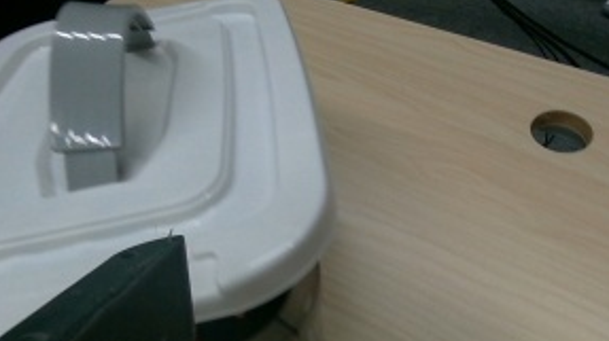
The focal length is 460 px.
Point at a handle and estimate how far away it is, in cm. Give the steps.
Pixel: (92, 94)
Edges: (95, 186), (104, 4)
Span in the image = √((104 − 95)² + (186 − 4)²) = 182 px
Real span ≈ 8.3 cm
Depth = focal length × real span / span in the image = 460 × 8.3 / 182 = 21.0 cm
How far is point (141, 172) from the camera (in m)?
0.197
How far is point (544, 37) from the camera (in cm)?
146.6
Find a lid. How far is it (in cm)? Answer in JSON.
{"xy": [187, 166], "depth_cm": 19.5}
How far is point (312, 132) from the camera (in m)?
0.198
